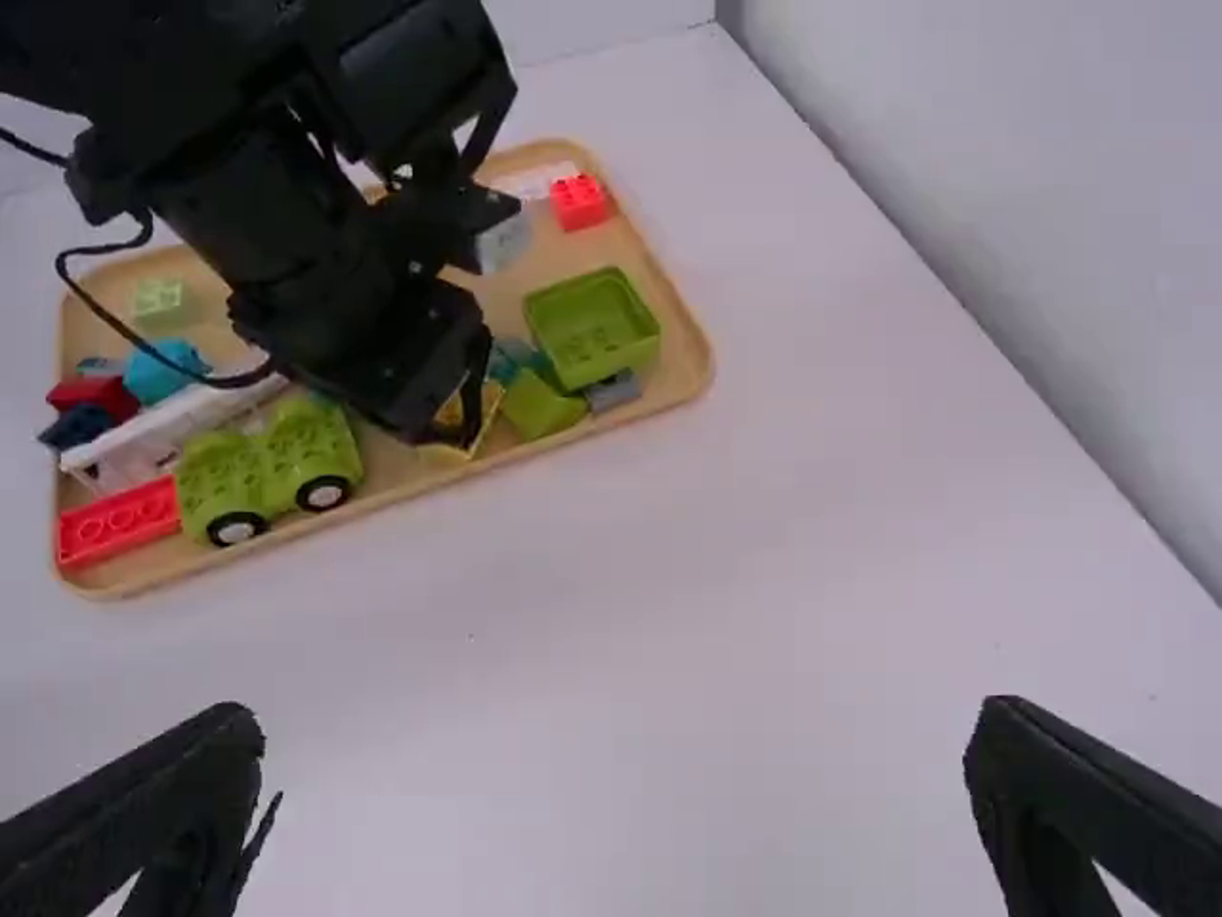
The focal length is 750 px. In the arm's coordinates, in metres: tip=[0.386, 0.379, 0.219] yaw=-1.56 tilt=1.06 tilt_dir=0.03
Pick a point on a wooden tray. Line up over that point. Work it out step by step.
Wooden tray: pixel (690, 346)
Where the gripper would land: (644, 910)
Offset right in the picture ≈ 0.036 m
Offset up in the picture ≈ 0.300 m
Picture right, in the arm's axes = (cos(yaw), sin(yaw)) = (cos(-1.56), sin(-1.56)) = (0.011, -1.000)
Picture up, in the arm's axes = (-sin(yaw), cos(yaw)) = (1.000, 0.011)
Move = offset right × picture right + offset up × picture up = 0.036 × (0.011, -1.000) + 0.300 × (1.000, 0.011) = (0.300, -0.033) m
New position = tip + move = (0.386, 0.379) + (0.300, -0.033) = (0.686, 0.346) m
Length of the move = √(0.300² + (-0.033)²) = 0.302 m
Already lined up (within 0.02 m)? 0.302 ≥ 0.02, so no
